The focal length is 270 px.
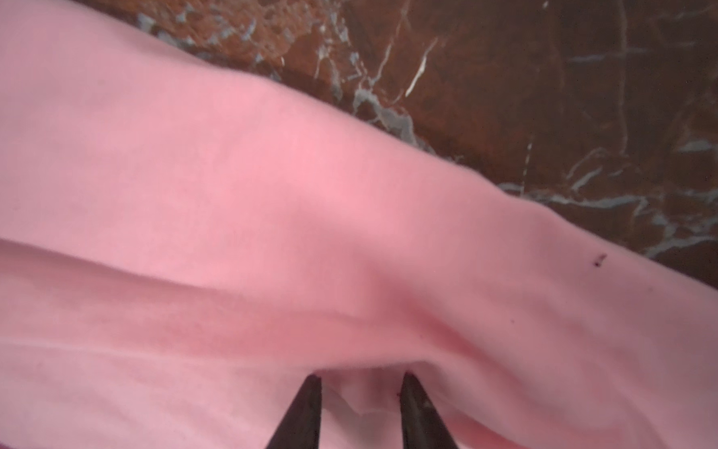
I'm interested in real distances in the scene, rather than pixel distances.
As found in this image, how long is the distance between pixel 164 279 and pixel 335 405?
0.242ft

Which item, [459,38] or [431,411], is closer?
[431,411]

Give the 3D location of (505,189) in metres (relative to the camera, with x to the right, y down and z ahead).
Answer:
(0.053, -0.012, 0.098)

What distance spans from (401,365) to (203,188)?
0.089 meters

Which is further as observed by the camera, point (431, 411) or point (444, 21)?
point (444, 21)

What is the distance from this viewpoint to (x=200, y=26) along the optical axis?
93 mm

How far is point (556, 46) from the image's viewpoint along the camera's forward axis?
9.5 centimetres

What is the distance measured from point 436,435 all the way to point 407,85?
3.86 inches

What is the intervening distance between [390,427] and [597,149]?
12.1cm

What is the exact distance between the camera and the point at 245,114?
0.291ft

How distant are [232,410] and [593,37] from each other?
0.180 metres

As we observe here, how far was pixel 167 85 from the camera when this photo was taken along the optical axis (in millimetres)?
89

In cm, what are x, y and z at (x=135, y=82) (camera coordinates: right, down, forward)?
(-7.2, -4.3, 8.9)

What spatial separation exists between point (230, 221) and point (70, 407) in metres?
0.089

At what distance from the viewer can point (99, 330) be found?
0.306 ft

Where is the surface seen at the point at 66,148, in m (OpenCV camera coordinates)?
(-0.096, -0.023, 0.089)

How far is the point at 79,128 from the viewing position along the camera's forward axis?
0.089 meters

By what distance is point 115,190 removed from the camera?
9.0 centimetres

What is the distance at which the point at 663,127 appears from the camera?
9.7 cm

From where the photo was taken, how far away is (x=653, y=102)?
96mm
